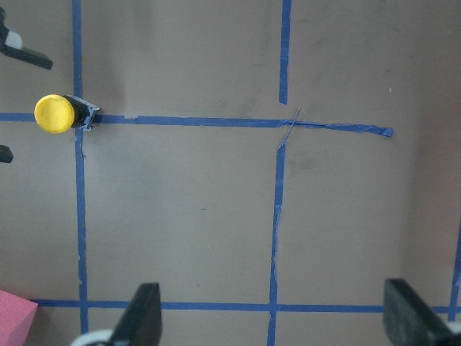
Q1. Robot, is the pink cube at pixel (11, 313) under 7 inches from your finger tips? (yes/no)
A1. no

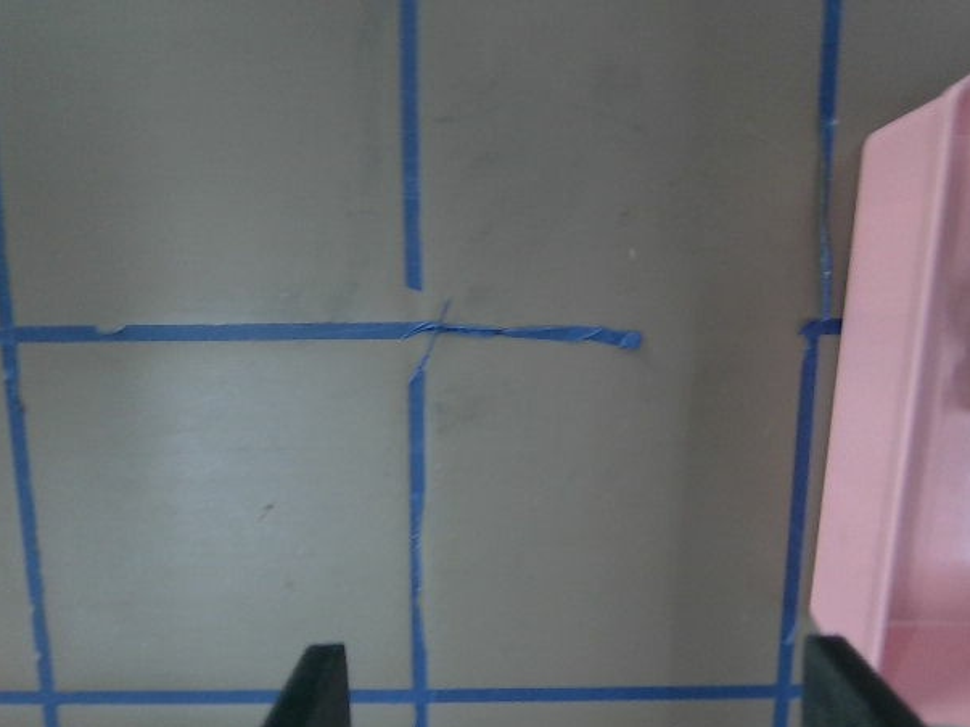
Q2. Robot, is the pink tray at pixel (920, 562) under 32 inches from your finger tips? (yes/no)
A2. yes

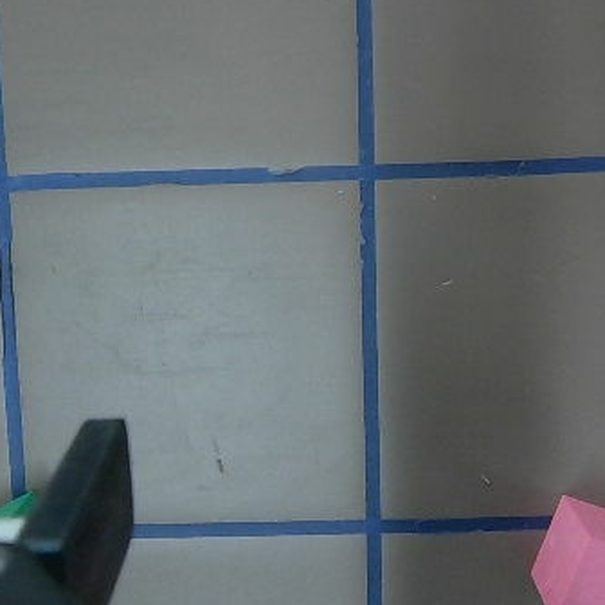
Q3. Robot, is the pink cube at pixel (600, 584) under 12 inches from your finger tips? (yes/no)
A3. no

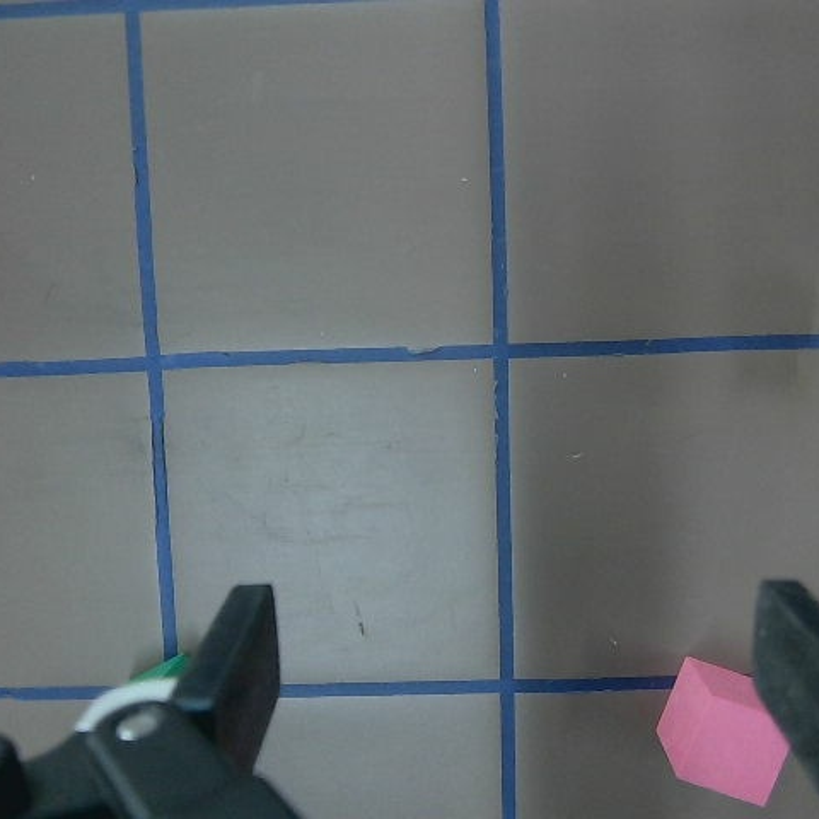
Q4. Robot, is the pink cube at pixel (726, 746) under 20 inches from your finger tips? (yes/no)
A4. yes

